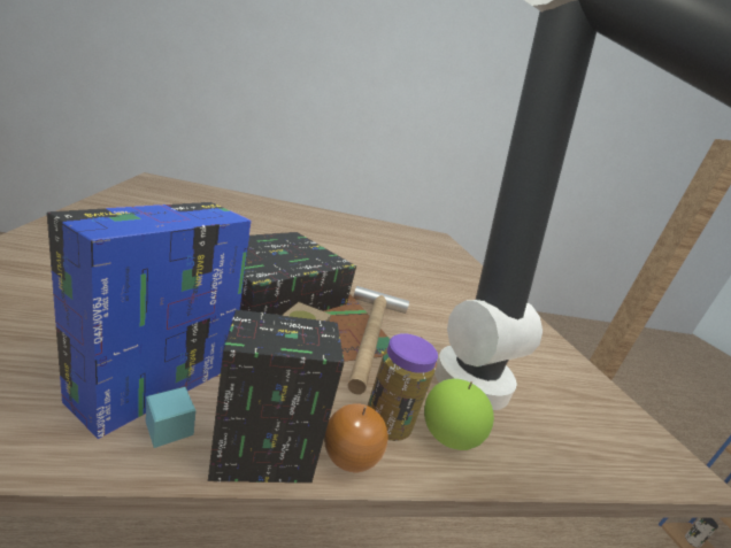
Operator: Which lies at the greater depth: the jar located at x=402, y=383 or the hammer located at x=371, y=334?
Robot: hammer
Operator: Tell me how far into the scene the cube located at x=169, y=416 sits, measured from the camera. I need it in cm. Just the number.
Robot: 35.3
Operator: From this vantage point, how far off is the box located at x=141, y=302 (cm)? Just the number.
Robot: 33.4
